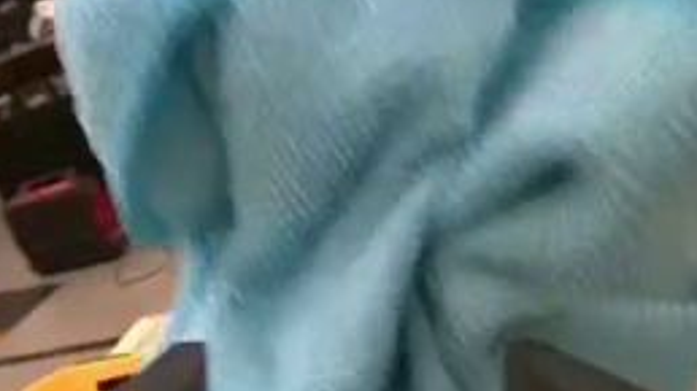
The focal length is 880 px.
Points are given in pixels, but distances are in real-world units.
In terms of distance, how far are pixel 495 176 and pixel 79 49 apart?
0.190 ft

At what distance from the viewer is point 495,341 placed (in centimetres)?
12.0

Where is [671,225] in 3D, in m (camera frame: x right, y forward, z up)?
(0.041, 0.115, -0.004)

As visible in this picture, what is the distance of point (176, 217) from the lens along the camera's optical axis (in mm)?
124

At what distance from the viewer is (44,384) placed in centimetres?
64.6

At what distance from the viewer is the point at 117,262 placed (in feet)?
13.453

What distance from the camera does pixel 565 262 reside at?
0.115 metres

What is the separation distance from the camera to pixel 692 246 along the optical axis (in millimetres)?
119

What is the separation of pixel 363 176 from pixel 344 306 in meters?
0.018

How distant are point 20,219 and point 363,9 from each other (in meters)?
4.463

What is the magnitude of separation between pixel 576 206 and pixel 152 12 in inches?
2.34

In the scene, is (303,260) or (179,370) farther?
(303,260)

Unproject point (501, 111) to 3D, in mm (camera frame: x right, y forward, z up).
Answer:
(20, 120, 11)

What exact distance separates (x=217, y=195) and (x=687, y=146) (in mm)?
62

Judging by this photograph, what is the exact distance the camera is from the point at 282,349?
0.121m

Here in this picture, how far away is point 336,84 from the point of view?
0.118 metres

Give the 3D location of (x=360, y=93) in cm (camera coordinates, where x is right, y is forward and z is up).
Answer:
(0.1, 11.7, 1.3)

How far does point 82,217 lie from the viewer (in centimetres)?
419.6

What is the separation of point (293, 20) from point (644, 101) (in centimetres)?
4.5
